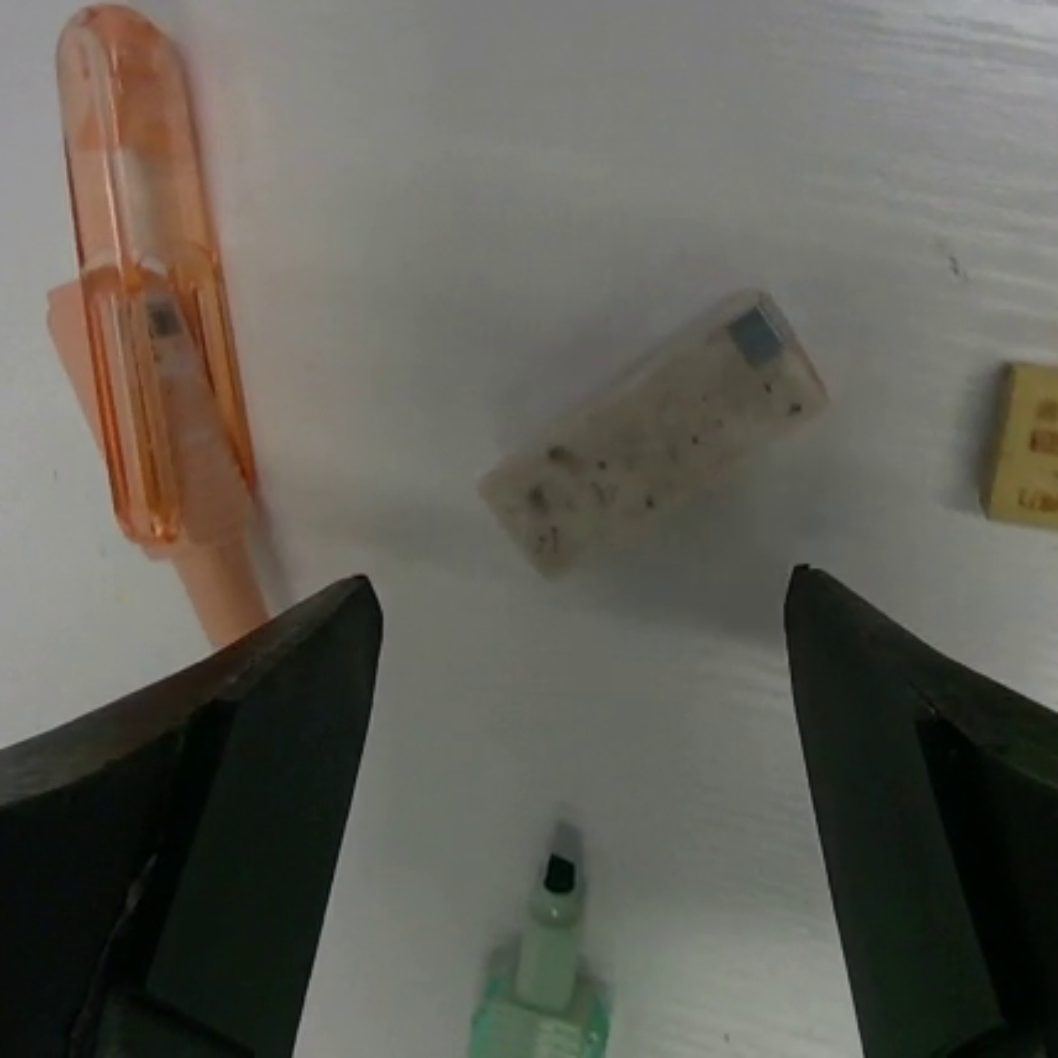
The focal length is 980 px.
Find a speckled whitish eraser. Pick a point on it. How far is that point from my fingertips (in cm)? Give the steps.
Where the fingertips would meet: at (581, 598), depth: about 14.9 cm
Speckled whitish eraser: at (735, 379), depth: about 15.0 cm
Ahead = object depth - fingertip depth = 15.0 - 14.9 = 0.1 cm
Right of the fingertips: about 2.4 cm
Down from the fingertips: about -3.3 cm
Distance = sqrt(ahead^2 + right^2 + down^2) = sqrt(0.1^2 + 2.4^2 + (-3.3)^2) = 4.1 cm
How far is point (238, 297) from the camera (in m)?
0.169
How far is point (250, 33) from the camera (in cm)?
15.6
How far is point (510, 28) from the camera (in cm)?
14.6
